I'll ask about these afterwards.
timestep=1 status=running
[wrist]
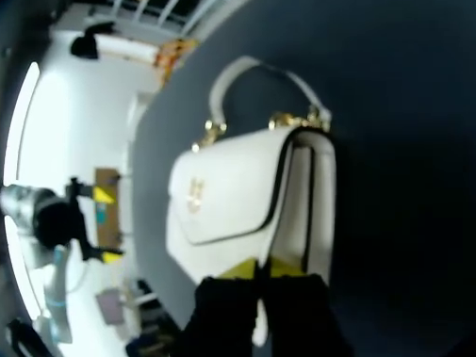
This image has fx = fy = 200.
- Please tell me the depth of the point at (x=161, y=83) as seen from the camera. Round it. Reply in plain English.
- By my estimate, the point at (x=161, y=83) is 277 cm from the camera.
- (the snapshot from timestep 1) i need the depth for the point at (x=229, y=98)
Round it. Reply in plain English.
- The picture puts the point at (x=229, y=98) at a depth of 25 cm.
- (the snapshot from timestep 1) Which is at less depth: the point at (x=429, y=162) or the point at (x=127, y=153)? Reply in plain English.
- Weighing the point at (x=429, y=162) against the point at (x=127, y=153) for camera distance, the nearer is the point at (x=429, y=162).
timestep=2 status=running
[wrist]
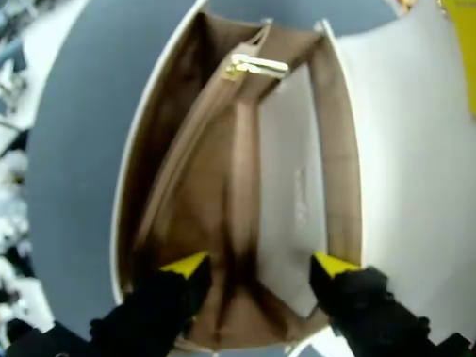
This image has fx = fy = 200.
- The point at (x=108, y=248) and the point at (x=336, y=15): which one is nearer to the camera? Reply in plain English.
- In this photo, of the point at (x=108, y=248) and the point at (x=336, y=15), the one closer to the camera is the point at (x=108, y=248).
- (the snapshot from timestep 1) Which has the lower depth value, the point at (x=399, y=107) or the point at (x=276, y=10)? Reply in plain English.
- Depth-wise, of the point at (x=399, y=107) and the point at (x=276, y=10), the nearer is the point at (x=399, y=107).
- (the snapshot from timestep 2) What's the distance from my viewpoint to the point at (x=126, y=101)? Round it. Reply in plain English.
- By my estimate, the point at (x=126, y=101) is 18 cm from the camera.
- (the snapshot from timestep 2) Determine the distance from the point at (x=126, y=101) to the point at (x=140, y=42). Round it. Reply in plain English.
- The straight-line distance between the point at (x=126, y=101) and the point at (x=140, y=42) is 8 cm.
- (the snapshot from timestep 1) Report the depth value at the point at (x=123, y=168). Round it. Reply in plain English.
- The depth of the point at (x=123, y=168) is 247 cm.
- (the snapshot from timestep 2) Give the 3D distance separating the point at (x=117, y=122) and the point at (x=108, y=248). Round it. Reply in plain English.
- The 3D distance between the point at (x=117, y=122) and the point at (x=108, y=248) comes to 13 cm.
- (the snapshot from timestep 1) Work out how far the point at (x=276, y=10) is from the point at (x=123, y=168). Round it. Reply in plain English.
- The actual distance between the point at (x=276, y=10) and the point at (x=123, y=168) is close to 280 cm.
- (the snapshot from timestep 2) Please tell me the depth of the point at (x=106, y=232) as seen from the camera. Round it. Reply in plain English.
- The distance from the camera to the point at (x=106, y=232) is 17 cm.
